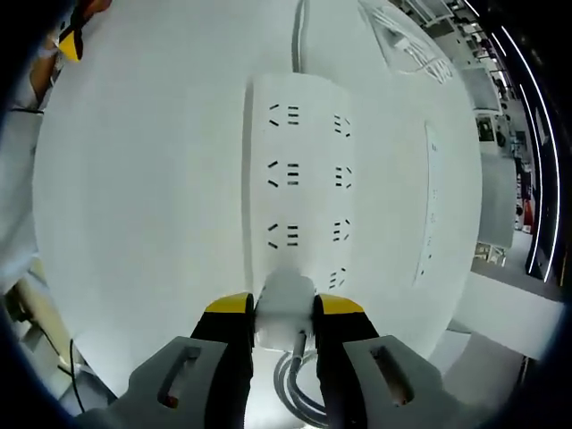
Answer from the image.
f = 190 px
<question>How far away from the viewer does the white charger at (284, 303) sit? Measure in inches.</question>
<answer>I'd estimate 3.6 inches.</answer>
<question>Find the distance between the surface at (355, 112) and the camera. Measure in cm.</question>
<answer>Its depth is about 17.7 centimetres.</answer>
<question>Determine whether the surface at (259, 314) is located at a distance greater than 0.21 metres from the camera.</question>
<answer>No</answer>
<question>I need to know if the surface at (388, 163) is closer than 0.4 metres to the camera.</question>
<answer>Yes</answer>
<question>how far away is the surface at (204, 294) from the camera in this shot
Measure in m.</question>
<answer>Roughly 0.154 metres from the viewpoint.</answer>
